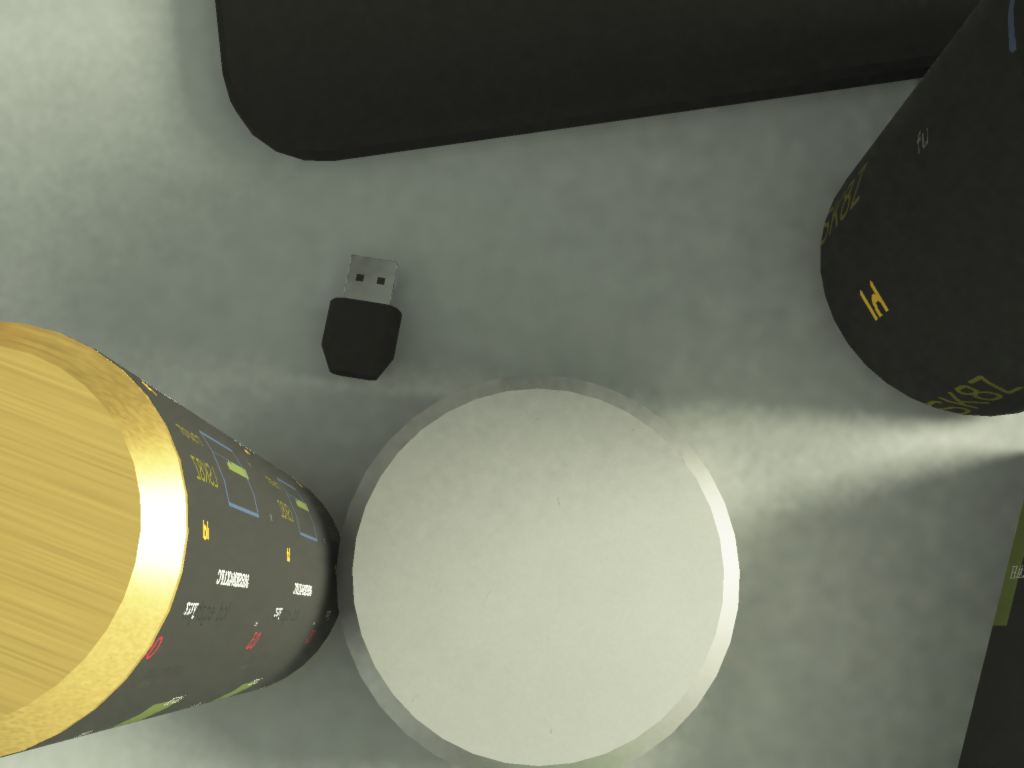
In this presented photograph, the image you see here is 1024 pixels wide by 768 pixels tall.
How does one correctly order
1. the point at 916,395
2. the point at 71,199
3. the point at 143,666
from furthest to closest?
the point at 71,199 → the point at 916,395 → the point at 143,666

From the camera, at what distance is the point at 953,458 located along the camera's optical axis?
26.1 cm

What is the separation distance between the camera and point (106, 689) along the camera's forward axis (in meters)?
0.123

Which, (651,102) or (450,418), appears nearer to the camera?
(450,418)

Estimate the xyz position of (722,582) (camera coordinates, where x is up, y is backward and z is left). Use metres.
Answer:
(-0.041, -0.220, -0.043)

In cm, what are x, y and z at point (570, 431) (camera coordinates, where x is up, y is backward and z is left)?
(-1.0, -22.7, -1.2)

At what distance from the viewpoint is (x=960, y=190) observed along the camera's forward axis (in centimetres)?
18.7

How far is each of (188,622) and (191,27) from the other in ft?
0.662

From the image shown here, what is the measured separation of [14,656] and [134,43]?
0.210 metres

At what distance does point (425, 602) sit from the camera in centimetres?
21.9

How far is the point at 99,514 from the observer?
4.89 inches

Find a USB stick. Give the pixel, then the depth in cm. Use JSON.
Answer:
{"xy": [363, 320], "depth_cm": 25.8}

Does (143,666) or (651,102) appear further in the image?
(651,102)

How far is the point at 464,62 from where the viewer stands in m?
0.273

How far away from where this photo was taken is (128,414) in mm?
128

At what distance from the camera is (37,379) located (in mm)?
128

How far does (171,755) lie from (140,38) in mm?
184

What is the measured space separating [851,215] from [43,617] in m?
0.189
